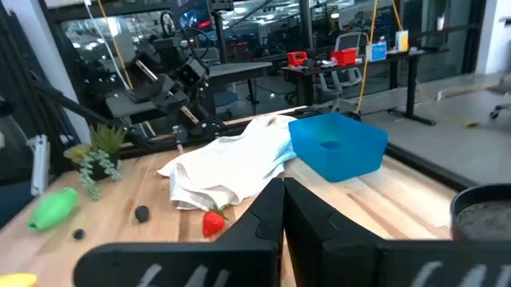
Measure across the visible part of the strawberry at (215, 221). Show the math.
Real span ≈ 2.9 cm
Edges: (203, 221), (223, 221)
Apparent span = 223 - 203 = 20 px
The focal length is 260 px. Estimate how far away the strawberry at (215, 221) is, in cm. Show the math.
Depth = focal length * real span / apparent span = 260 * 2.9 / 20 = 37.7 cm
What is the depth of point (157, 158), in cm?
68.3
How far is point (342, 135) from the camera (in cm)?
59.0
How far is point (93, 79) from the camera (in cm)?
338.0
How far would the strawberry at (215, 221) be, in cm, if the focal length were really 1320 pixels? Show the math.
Depth = focal length * real span / apparent span = 1320 * 2.9 / 20 = 191.4 cm
